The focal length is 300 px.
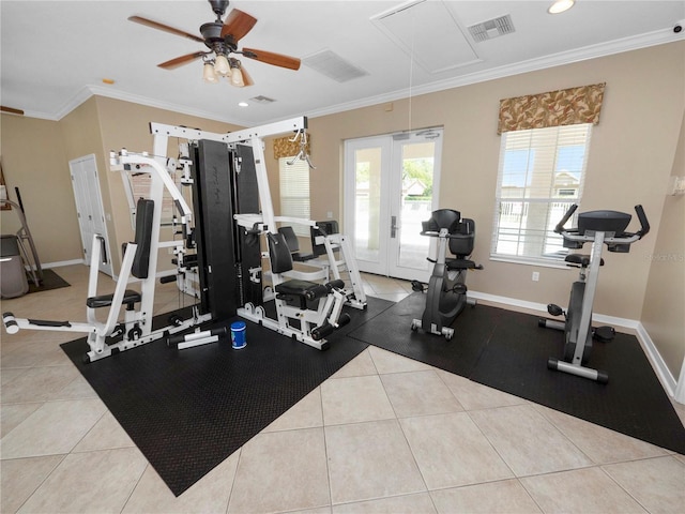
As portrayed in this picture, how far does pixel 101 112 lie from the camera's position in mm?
4141

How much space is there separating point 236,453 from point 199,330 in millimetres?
1663

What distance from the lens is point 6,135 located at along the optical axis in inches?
198

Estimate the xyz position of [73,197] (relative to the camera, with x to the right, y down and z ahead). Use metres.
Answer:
(-5.22, -1.15, 5.78)

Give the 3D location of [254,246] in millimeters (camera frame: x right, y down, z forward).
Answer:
(-997, -115, 3363)

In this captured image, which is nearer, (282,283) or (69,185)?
(282,283)

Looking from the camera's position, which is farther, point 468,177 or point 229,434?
point 468,177

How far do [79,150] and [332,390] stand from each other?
19.1ft

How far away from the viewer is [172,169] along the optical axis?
2.88 meters

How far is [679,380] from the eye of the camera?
2.05 meters

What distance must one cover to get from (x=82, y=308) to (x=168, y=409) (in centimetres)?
276

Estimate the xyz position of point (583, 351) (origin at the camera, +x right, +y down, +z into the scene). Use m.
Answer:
(1.89, 0.74, 2.34)

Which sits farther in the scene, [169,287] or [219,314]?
[169,287]

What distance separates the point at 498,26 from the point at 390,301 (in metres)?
3.02

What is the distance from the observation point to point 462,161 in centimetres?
390

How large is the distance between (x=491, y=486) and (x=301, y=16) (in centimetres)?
343

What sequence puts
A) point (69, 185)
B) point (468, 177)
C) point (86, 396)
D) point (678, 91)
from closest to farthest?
point (86, 396) < point (678, 91) < point (468, 177) < point (69, 185)

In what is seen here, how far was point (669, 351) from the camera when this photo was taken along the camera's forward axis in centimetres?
231

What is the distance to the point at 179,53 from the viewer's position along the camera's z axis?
3.10 meters

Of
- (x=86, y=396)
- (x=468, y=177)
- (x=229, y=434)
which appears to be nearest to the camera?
(x=229, y=434)

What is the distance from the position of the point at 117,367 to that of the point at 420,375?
2.43m

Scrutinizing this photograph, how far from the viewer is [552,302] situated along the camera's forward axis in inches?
138

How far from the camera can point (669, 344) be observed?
7.65 ft
